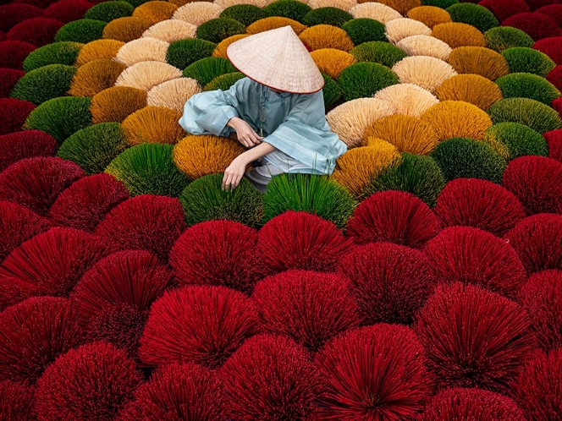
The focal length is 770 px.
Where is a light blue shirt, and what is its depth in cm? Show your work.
Location: (278, 123)
Endpoints: (187, 100), (344, 145)
Apparent size = sqrt((344 - 187)^2 + (145 - 100)^2) = 163 px
Actual size: about 71.3 cm
Depth = focal length * actual size / apparent size = 770 * 71.3 / 163 = 336.8 cm
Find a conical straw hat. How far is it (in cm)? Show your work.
Location: (277, 61)
Endpoints: (231, 43), (323, 80)
Apparent size = sqrt((323 - 231)^2 + (80 - 43)^2) = 99 px
Actual size: about 40.5 cm
Depth = focal length * actual size / apparent size = 770 * 40.5 / 99 = 315.0 cm
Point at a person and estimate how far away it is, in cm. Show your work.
Location: (268, 111)
Endpoints: (251, 36), (283, 172)
Apparent size = sqrt((283 - 251)^2 + (172 - 36)^2) = 140 px
Actual size: about 59.3 cm
Depth = focal length * actual size / apparent size = 770 * 59.3 / 140 = 326.1 cm
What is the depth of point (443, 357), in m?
2.552
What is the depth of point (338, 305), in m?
2.667
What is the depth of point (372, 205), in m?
3.075
